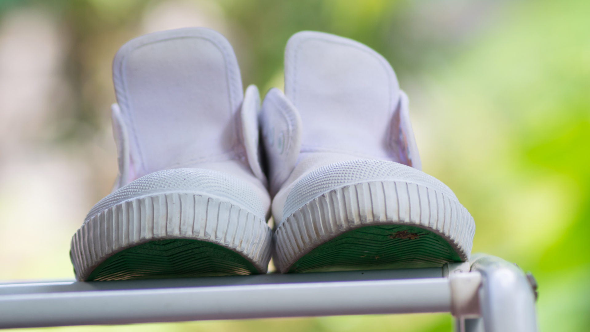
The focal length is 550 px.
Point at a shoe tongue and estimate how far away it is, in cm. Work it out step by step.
Position in the image: (178, 97)
Opposite edges: (176, 30), (182, 166)
Size in pixels = √((182 - 176)² + (166 - 30)²) = 136 px
True size ≈ 8.1 cm
Distance = focal length · true size / size in pixels = 550 · 8.1 / 136 = 32.8 cm
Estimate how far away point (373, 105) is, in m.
0.334
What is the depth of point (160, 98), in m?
0.328
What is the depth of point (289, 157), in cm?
29.3
